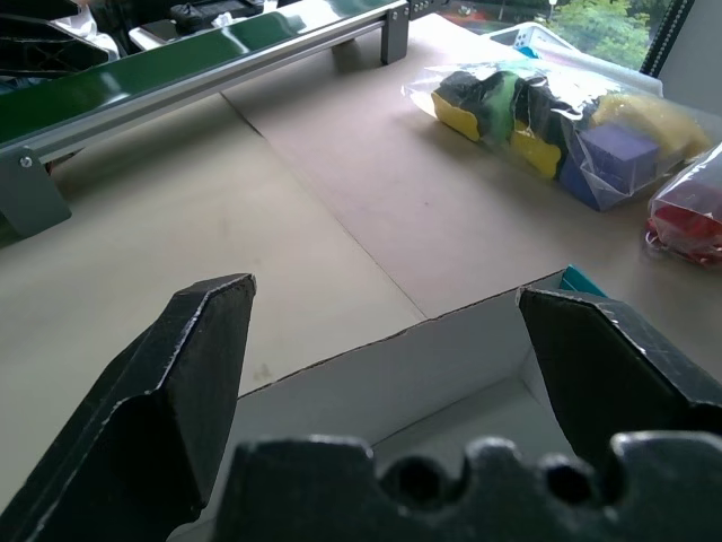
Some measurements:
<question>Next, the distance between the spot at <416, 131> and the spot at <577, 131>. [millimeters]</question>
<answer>Approximately 154 millimeters.</answer>
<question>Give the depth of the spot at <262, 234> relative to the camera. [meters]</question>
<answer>Approximately 0.338 meters.</answer>
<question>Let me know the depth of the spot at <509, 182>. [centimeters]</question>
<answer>Approximately 40.3 centimeters.</answer>
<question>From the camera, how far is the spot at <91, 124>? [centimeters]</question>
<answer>Approximately 33.3 centimeters.</answer>
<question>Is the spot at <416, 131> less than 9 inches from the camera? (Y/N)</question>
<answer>N.</answer>
